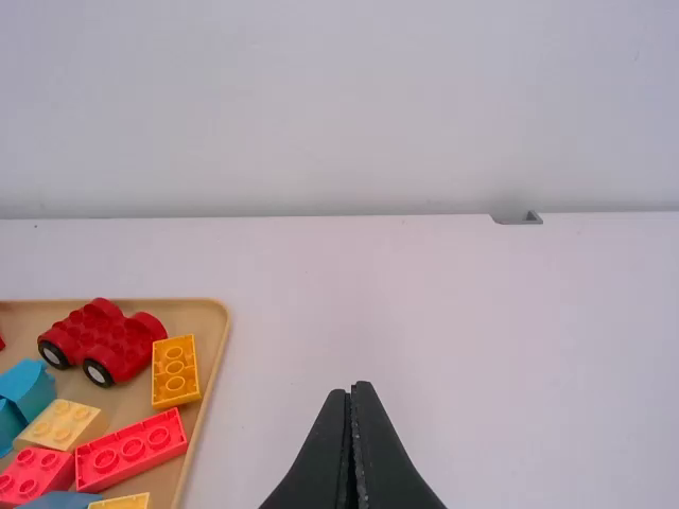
In camera coordinates, the pale yellow brick at (61, 423) has a depth of 274 mm.
The z-distance from the camera to the long red brick at (132, 450) is 267 mm.
The image puts pixel (541, 365) at a depth of 351 mm.
Of pixel (276, 157) and pixel (150, 304), the lower depth value goes to pixel (150, 304).
Measured from the camera, pixel (497, 21) is 472 mm away.
